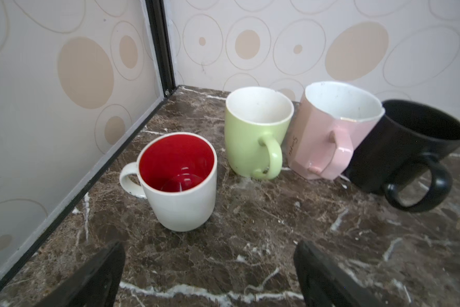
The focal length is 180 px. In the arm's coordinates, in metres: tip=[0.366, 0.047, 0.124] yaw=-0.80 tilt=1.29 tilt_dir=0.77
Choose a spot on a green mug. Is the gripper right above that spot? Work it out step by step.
Green mug: pixel (259, 108)
Going straight down, the gripper lands at: (208, 298)
Gap right in the picture ≈ 0.076 m
Gap up in the picture ≈ 0.189 m
Picture right, in the arm's axes = (cos(yaw), sin(yaw)) = (cos(-0.80), sin(-0.80)) = (0.697, -0.717)
Picture up, in the arm's axes = (-sin(yaw), cos(yaw)) = (0.717, 0.697)
Move = gap right × picture right + gap up × picture up = 0.076 × (0.697, -0.717) + 0.189 × (0.717, 0.697) = (0.188, 0.077) m
Goal = tip + move = (0.366, 0.047) + (0.188, 0.077) = (0.554, 0.124) m
Distance to move = √(0.188² + 0.077²) = 0.203 m
Lined up (within 0.02 m)? 0.203 ≥ 0.02, so no
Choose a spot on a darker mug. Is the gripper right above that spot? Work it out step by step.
Darker mug: pixel (415, 136)
Going straight down, the gripper lands at: (208, 298)
Gap right in the picture ≈ 0.223 m
Gap up in the picture ≈ 0.109 m
Picture right, in the arm's axes = (cos(yaw), sin(yaw)) = (cos(-0.80), sin(-0.80)) = (0.697, -0.717)
Picture up, in the arm's axes = (-sin(yaw), cos(yaw)) = (0.717, 0.697)
Move = gap right × picture right + gap up × picture up = 0.223 × (0.697, -0.717) + 0.109 × (0.717, 0.697) = (0.234, -0.084) m
Goal = tip + move = (0.366, 0.047) + (0.234, -0.084) = (0.600, -0.037) m
Distance to move = √(0.234² + (-0.084)²) = 0.249 m
Lined up (within 0.02 m)? 0.249 ≥ 0.02, so no
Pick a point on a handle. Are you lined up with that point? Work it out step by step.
Handle: pixel (134, 189)
Going straight down, the gripper lands at: (208, 298)
Gap right in the picture ≈ -0.093 m
Gap up in the picture ≈ 0.098 m
Picture right, in the arm's axes = (cos(yaw), sin(yaw)) = (cos(-0.80), sin(-0.80)) = (0.697, -0.717)
Picture up, in the arm's axes = (-sin(yaw), cos(yaw)) = (0.717, 0.697)
Move = gap right × picture right + gap up × picture up = -0.093 × (0.697, -0.717) + 0.098 × (0.717, 0.697) = (0.005, 0.135) m
Goal = tip + move = (0.366, 0.047) + (0.005, 0.135) = (0.371, 0.182) m
Distance to move = √(0.005² + 0.135²) = 0.135 m
Lined up (within 0.02 m)? 0.135 ≥ 0.02, so no
